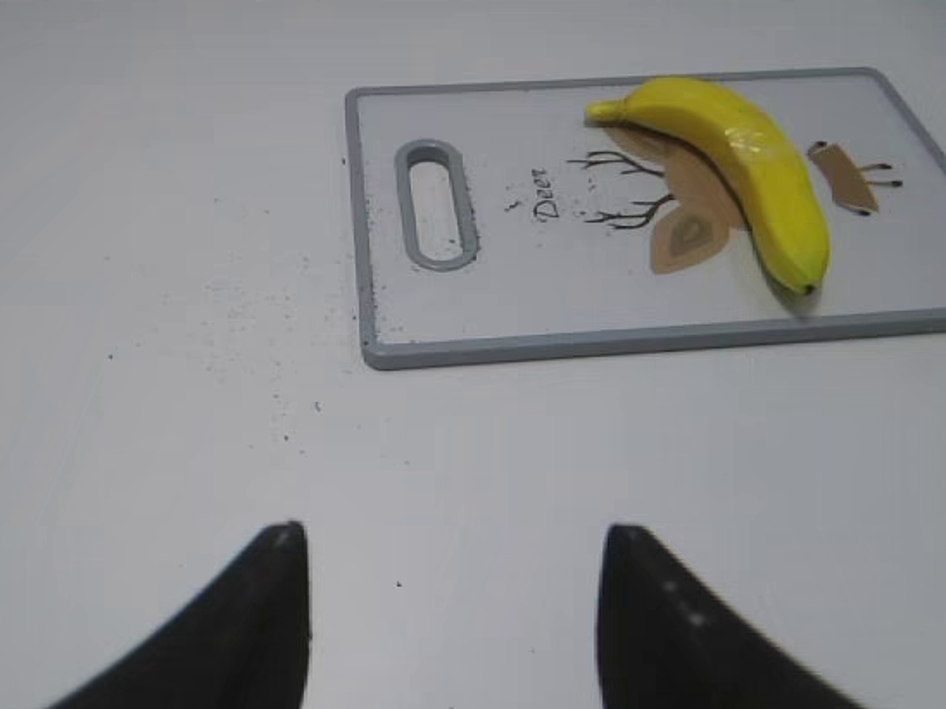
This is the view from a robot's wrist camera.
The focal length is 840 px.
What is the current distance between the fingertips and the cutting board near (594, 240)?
Approximately 372 millimeters.
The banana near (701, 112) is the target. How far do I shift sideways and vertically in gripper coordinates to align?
144 millimeters right, 37 millimeters up.
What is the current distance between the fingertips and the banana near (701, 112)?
Approximately 428 millimeters.
